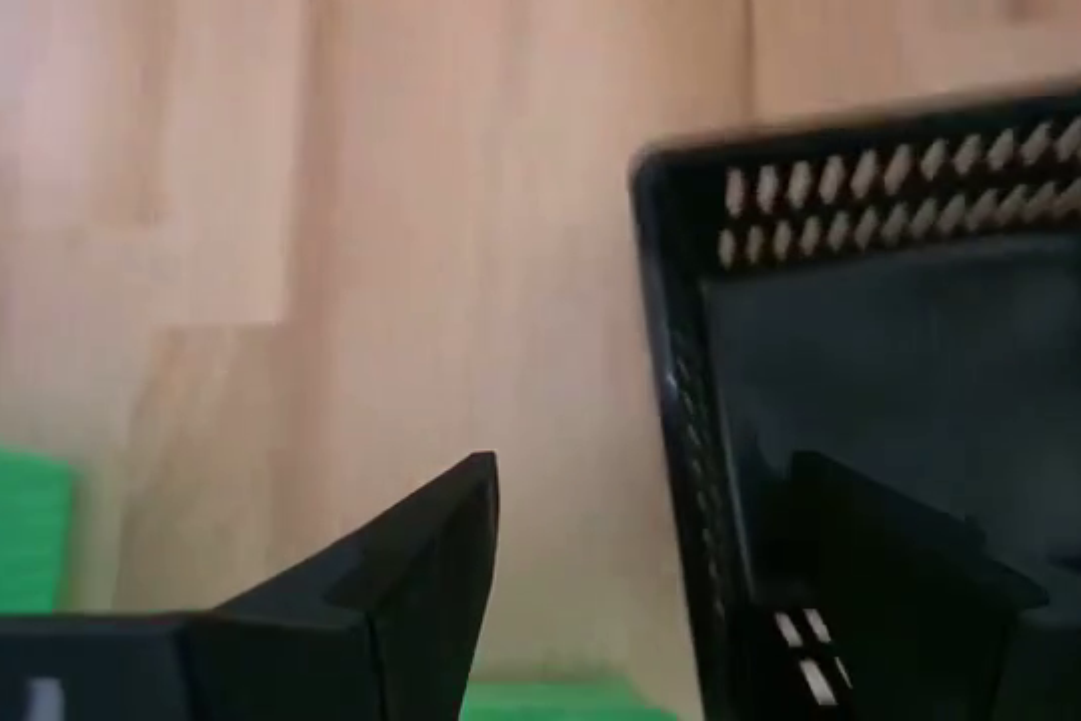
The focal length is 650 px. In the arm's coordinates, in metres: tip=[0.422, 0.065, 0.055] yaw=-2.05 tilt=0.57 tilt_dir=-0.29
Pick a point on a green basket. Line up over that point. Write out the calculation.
Green basket: at (11, 483)
Where the gripper would land: (653, 476)
Error right in the image ≈ -0.163 m
Error up in the image ≈ -0.001 m
Image right, in the arm's axes = (cos(yaw), sin(yaw)) = (cos(-2.05), sin(-2.05)) = (-0.461, -0.887)
Image up, in the arm's axes = (-sin(yaw), cos(yaw)) = (0.887, -0.461)
Move = error right · image right + error up · image up = -0.163 · (-0.461, -0.887) + (-0.001) · (0.887, -0.461) = (0.074, 0.145) m
New position = tip + move = (0.422, 0.065) + (0.074, 0.145) = (0.496, 0.210) m
Length of the move = √(0.074² + 0.145²) = 0.163 m
Lined up to begin with (within 0.02 m)? 0.163 ≥ 0.02, so no
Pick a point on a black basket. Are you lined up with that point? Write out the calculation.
Black basket: at (977, 221)
Where the gripper would land: (653, 476)
Error right in the image ≈ 0.081 m
Error up in the image ≈ 0.065 m
Image right, in the arm's axes = (cos(yaw), sin(yaw)) = (cos(-2.05), sin(-2.05)) = (-0.461, -0.887)
Image up, in the arm's axes = (-sin(yaw), cos(yaw)) = (0.887, -0.461)
Move = error right · image right + error up · image up = 0.081 · (-0.461, -0.887) + 0.065 · (0.887, -0.461) = (0.020, -0.102) m
New position = tip + move = (0.422, 0.065) + (0.020, -0.102) = (0.442, -0.037) m
Length of the move = √(0.020² + (-0.102)²) = 0.104 m
Lined up (within 0.02 m)? 0.104 ≥ 0.02, so no
